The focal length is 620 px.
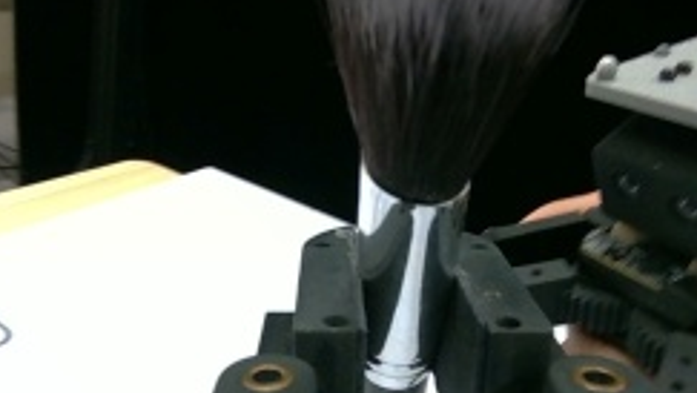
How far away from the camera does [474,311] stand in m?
0.079

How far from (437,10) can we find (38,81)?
1.558m

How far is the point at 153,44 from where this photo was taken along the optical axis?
1325 mm

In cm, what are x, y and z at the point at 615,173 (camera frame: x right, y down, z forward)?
(8.2, -0.7, 19.2)

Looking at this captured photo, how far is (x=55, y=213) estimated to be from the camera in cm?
53.9

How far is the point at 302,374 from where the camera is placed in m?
0.070

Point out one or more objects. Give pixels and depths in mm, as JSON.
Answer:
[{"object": "makeup brush", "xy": [400, 282], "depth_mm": 87}]

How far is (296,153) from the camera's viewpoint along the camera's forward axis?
1.197m

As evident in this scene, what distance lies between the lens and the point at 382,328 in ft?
0.303

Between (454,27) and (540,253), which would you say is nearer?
(454,27)

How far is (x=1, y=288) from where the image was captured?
15.57 inches

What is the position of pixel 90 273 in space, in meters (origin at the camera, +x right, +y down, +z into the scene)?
(-0.180, 0.054, 0.430)

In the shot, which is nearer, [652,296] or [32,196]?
[652,296]

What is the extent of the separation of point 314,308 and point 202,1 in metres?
1.252

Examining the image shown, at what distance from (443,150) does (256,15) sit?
1172mm

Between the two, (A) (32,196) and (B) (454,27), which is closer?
(B) (454,27)

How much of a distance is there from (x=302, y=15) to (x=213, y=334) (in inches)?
33.36

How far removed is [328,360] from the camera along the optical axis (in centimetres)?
7.6
